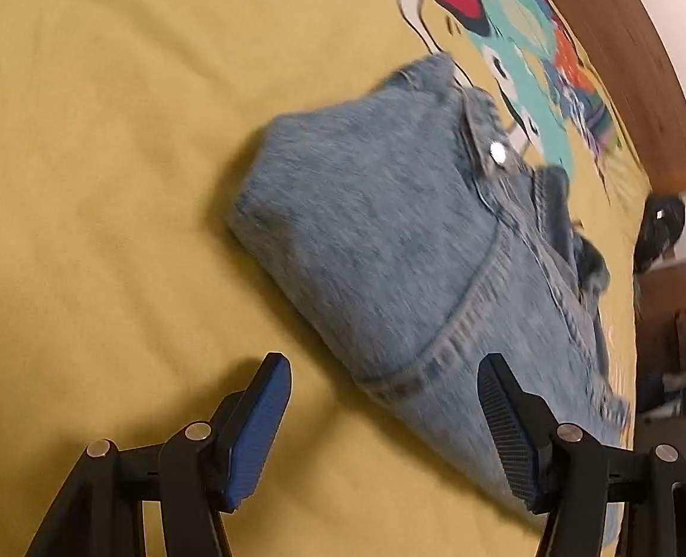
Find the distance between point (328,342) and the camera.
0.157 metres
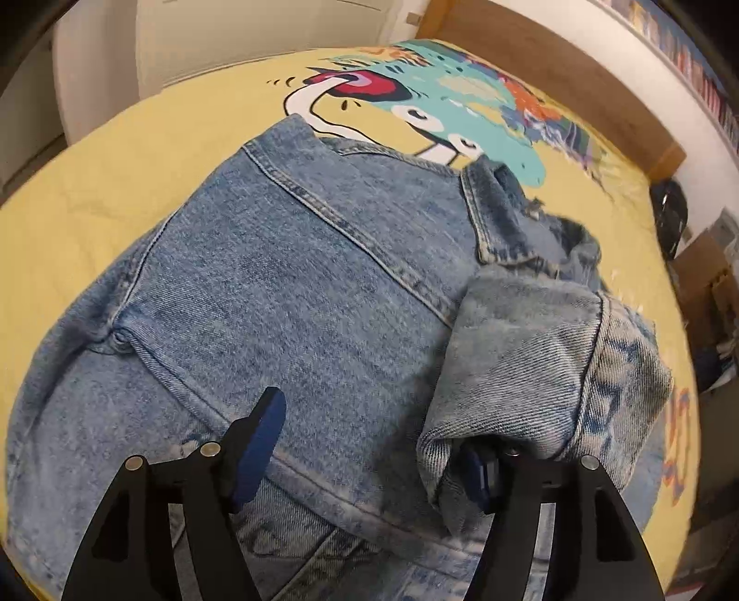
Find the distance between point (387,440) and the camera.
0.128 metres
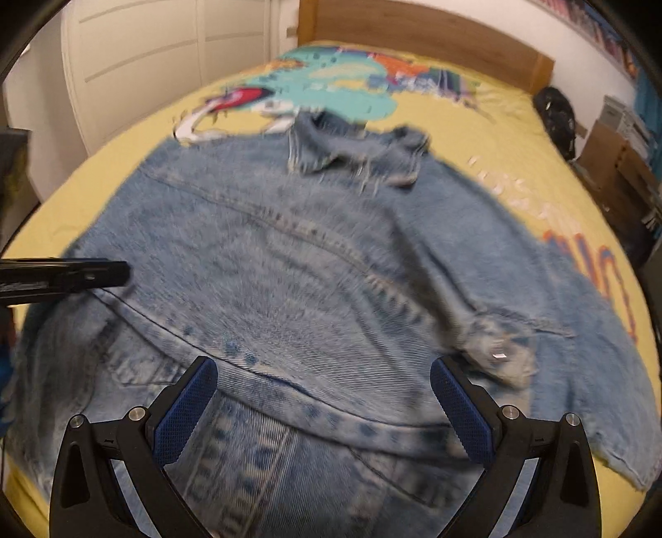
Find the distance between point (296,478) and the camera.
0.103 metres
